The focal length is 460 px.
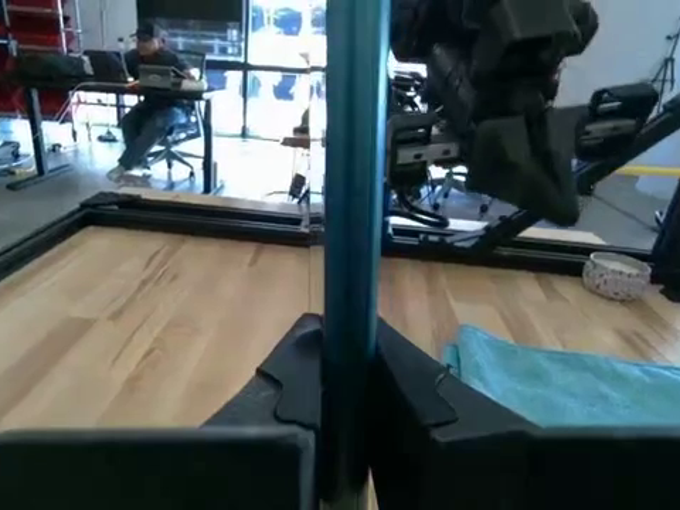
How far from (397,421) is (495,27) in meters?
0.297

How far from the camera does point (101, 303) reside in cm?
42.2

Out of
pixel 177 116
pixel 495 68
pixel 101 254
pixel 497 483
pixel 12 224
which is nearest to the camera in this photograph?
pixel 497 483

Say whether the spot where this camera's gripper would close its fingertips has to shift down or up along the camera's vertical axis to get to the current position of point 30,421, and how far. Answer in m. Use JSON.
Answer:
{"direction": "down", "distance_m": 0.090}

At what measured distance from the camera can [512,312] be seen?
0.493 meters

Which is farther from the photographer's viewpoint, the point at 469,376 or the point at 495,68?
the point at 469,376

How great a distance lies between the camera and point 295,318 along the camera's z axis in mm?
439

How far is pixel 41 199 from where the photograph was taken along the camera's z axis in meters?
3.297

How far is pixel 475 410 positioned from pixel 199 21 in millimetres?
4156

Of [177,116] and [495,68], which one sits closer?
[495,68]

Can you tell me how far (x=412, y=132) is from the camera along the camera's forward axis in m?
0.321

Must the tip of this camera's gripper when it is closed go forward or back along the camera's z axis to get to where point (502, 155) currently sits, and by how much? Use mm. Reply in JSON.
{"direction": "forward", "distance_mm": 188}

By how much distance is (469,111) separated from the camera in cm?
30.5

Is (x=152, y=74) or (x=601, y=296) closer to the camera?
(x=601, y=296)

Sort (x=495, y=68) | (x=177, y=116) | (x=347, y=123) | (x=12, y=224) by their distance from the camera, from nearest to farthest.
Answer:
(x=347, y=123)
(x=495, y=68)
(x=12, y=224)
(x=177, y=116)

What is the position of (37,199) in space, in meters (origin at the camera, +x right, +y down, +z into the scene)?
(-2.304, -0.428, 3.290)

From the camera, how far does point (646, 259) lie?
598 millimetres

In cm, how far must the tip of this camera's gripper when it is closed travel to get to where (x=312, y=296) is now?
37.1

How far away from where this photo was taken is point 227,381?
0.342 m

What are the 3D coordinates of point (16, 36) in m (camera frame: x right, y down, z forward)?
(-2.800, -1.899, 3.716)

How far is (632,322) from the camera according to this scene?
496 mm

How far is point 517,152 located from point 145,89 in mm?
3530

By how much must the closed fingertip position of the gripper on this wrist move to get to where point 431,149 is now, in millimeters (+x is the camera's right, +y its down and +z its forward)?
(63, -94, 219)

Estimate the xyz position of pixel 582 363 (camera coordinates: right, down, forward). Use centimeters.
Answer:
(19.7, 8.8, 38.9)

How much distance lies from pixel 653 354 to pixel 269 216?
46.4 cm

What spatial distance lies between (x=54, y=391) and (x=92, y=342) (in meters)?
0.064

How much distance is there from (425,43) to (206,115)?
332.1 cm
